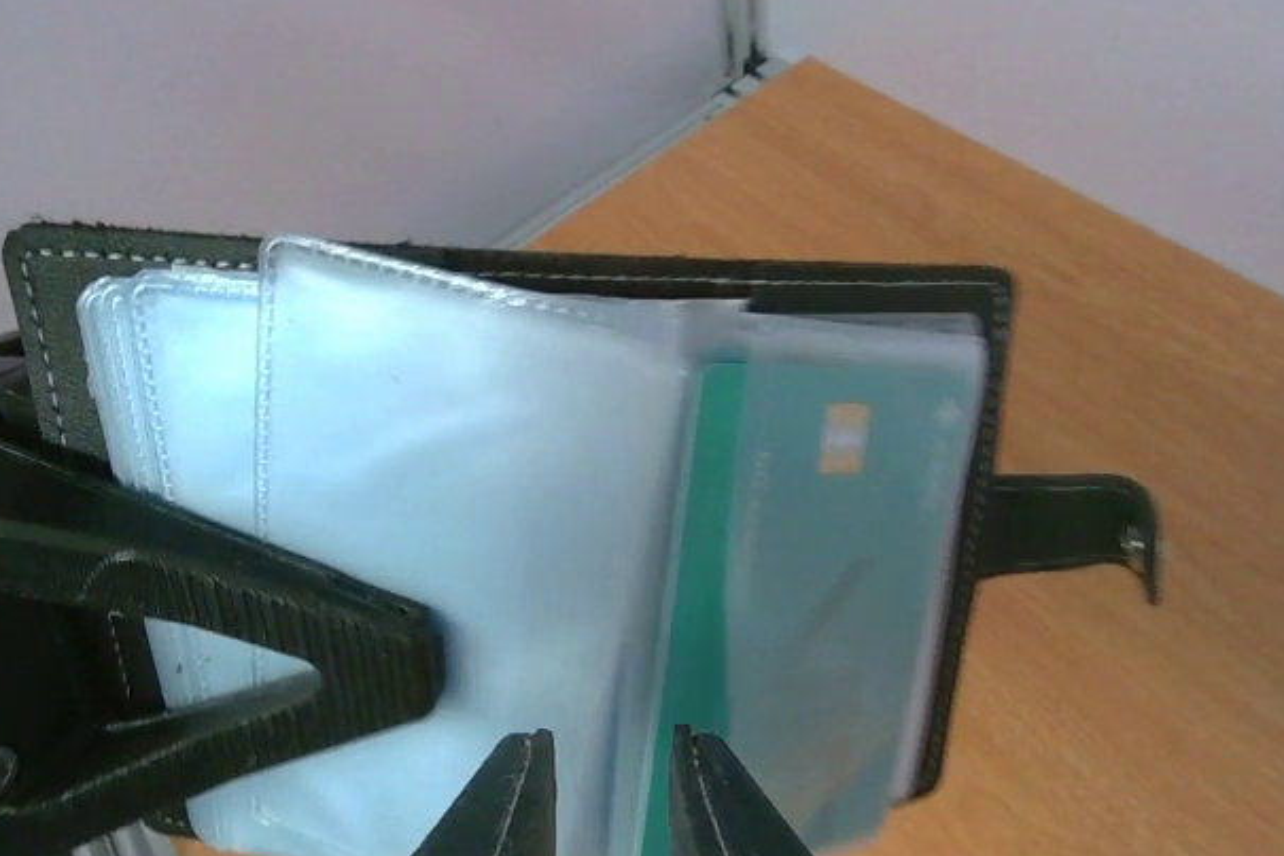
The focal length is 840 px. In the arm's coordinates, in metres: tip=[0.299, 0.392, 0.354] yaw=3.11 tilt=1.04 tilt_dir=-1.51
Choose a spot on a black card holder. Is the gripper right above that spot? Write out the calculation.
Black card holder: at (51, 275)
Where the gripper would land: (645, 826)
Gap right in the picture ≈ -0.064 m
Gap up in the picture ≈ 0.054 m
Picture right, in the arm's axes = (cos(yaw), sin(yaw)) = (cos(3.11), sin(3.11)) = (-1.000, 0.032)
Picture up, in the arm's axes = (-sin(yaw), cos(yaw)) = (-0.032, -1.000)
Move = gap right × picture right + gap up × picture up = -0.064 × (-1.000, 0.032) + 0.054 × (-0.032, -1.000) = (0.062, -0.056) m
Goal = tip + move = (0.299, 0.392) + (0.062, -0.056) = (0.361, 0.336) m
Distance to move = √(0.062² + (-0.056)²) = 0.084 m
Lined up (within 0.02 m)? 0.084 ≥ 0.02, so no
